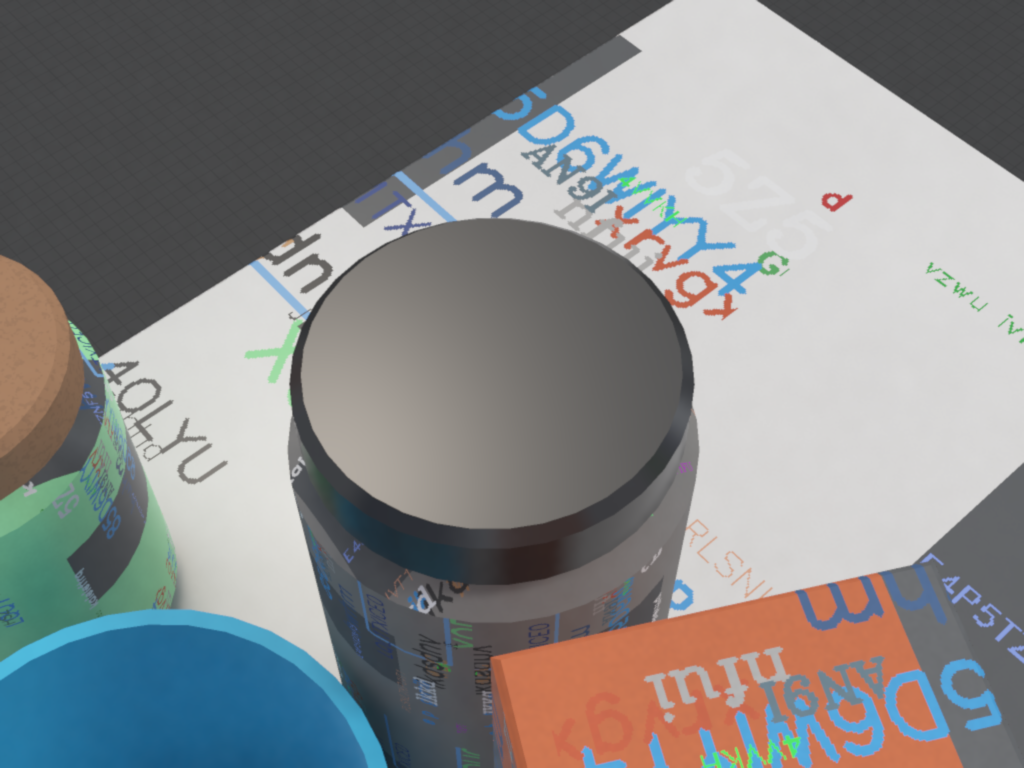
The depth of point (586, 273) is 22.0 cm.
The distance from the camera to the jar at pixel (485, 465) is 20.0 cm.
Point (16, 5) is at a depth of 140.6 cm.
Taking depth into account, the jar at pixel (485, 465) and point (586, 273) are 3.8 cm apart.
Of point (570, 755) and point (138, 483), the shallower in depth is point (570, 755).
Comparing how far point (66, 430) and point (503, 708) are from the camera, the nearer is point (503, 708).
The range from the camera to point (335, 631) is 24.7 cm.
